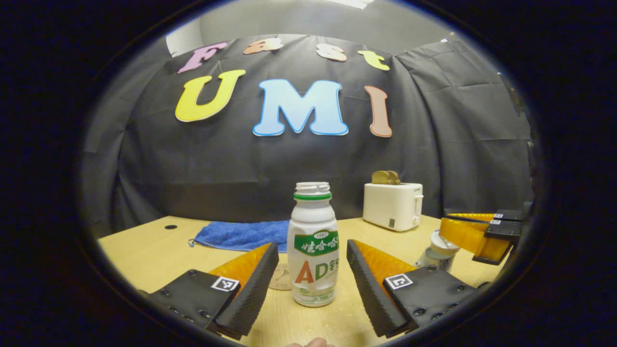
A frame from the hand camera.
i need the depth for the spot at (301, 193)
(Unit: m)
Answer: Its depth is about 0.153m.
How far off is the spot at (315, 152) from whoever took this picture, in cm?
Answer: 58.8cm or so.
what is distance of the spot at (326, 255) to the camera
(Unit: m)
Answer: It's 0.135m away.
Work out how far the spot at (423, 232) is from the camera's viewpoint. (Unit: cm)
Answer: I'd estimate 38.0cm.
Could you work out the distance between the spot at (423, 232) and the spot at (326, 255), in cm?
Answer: ~44.8cm
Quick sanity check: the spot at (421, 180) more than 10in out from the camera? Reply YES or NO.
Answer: YES.
